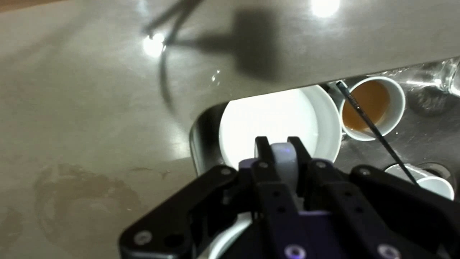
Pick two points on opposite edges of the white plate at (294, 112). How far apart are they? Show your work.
Physical size ~ 15.9 cm
Edges: (219, 131), (339, 122)
Apparent size = sqrt((339 - 219)**2 + (131 - 122)**2) = 120 px
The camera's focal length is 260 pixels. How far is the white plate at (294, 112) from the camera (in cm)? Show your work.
Depth = focal length * physical size / apparent size = 260 * 15.9 / 120 = 34.5 cm
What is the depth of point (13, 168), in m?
0.221
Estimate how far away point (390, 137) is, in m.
0.441
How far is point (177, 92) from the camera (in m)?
0.210
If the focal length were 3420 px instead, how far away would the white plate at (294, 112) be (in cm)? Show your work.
Depth = focal length * physical size / apparent size = 3420 * 15.9 / 120 = 453.1 cm
